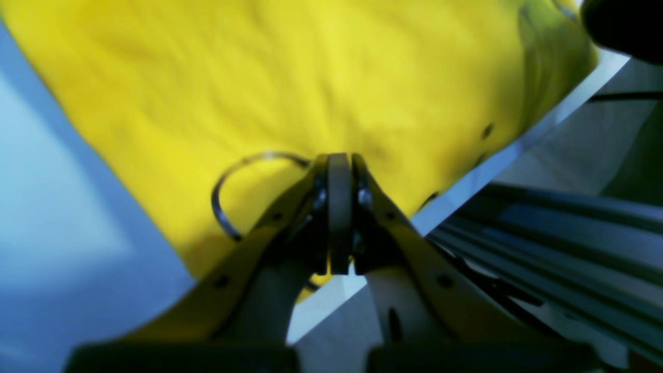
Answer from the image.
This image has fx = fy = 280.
Question: Tell me how much more distant pixel (x=51, y=69) is than pixel (x=187, y=305). Reply in plain English.
Answer: 0.045 metres, approximately.

Question: From where the camera stands, is pixel (x=564, y=248) or pixel (x=481, y=315) closer? Reply in plain English.
Answer: That would be pixel (x=481, y=315).

Question: What is the distance between the camera and pixel (x=252, y=283)? Reply in plain English.
Answer: The camera is 0.063 metres from pixel (x=252, y=283).

